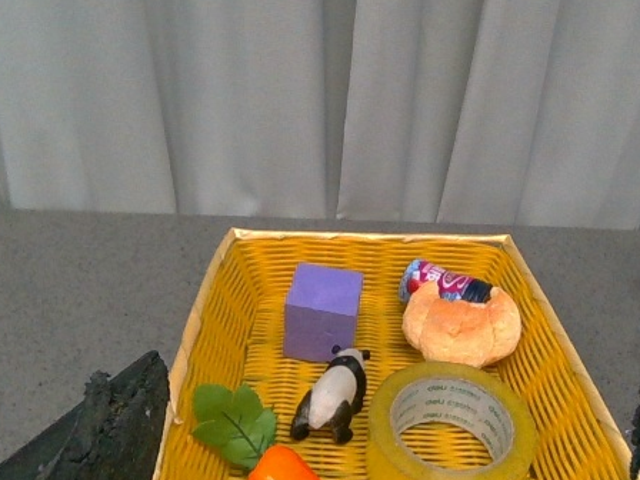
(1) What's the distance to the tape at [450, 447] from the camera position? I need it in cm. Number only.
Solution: 41.7
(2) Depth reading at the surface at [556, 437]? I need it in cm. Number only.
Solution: 39.1
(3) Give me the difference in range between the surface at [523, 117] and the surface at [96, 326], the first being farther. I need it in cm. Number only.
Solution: 10.3
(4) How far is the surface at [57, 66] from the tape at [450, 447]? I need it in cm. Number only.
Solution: 55.3
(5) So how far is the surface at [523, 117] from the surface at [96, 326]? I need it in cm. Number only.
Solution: 50.2
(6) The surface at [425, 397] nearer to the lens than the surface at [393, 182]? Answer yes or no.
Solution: Yes
